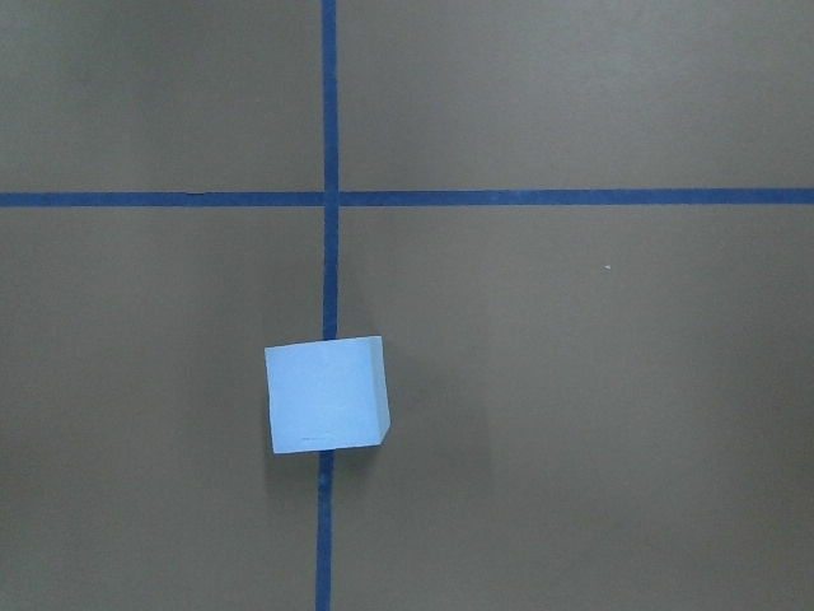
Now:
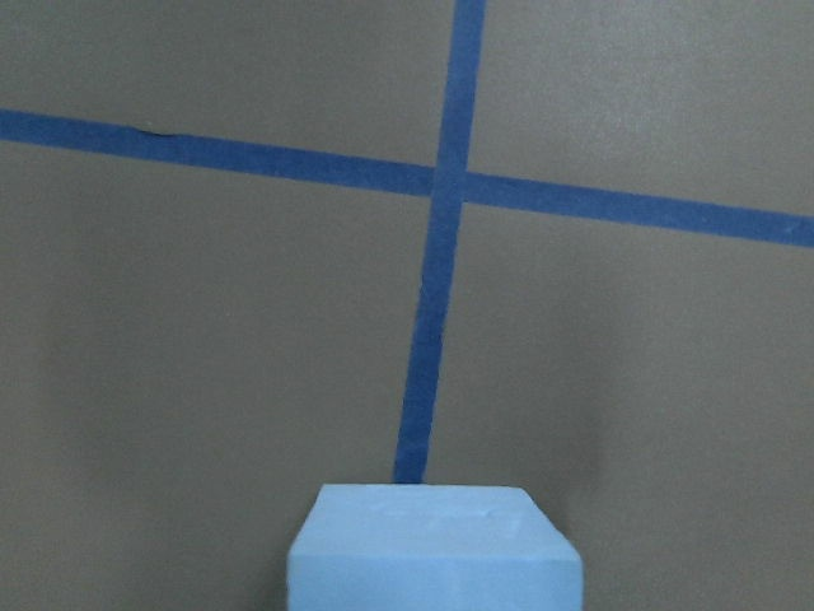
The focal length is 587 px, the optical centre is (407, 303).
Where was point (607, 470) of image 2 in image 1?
[419, 323]
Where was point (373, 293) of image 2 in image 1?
[302, 255]
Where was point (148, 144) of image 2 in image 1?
[191, 199]
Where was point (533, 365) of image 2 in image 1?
[380, 279]
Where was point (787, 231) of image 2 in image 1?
[495, 198]
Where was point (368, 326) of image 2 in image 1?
[302, 270]
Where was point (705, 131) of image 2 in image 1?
[451, 155]
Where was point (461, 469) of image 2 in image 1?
[352, 330]
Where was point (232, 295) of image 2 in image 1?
[239, 264]
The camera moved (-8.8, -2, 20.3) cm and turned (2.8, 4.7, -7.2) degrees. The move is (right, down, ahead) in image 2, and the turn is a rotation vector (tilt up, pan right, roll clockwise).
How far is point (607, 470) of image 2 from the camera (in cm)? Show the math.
Same point in image 1: (419, 323)
Lens distortion: small
Corrected for the turn = (419, 323) rotated by (-2.8, -4.7, 7.2) degrees = (366, 350)
Parallax in x = 366 - 607 = -241 px
Pixels from centre = 366 - 407 = -41 px
Depth = (focal length × move right - pixels from centre × move ahead) / parallax = (587 × (-8.8) - (-41) × 20.3) / (-241) = (-5165.6 - (-832.3)) / (-241) = -4333.3 / (-241) = 18.0 cm
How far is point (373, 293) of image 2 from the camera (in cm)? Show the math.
Same point in image 1: (302, 255)
Lens distortion: small
Corrected for the turn = (302, 255) rotated by (-2.8, -4.7, 7.2) degrees = (257, 267)
Parallax in x = 257 - 373 = -116 px
Pixels from centre = 257 - 407 = -150 px
Depth = (focal length × move right - pixels from centre × move ahead) / parallax = (587 × (-8.8) - (-150) × 20.3) / (-116) = (-5165.6 - (-3045)) / (-116) = -2120.6 / (-116) = 18.3 cm
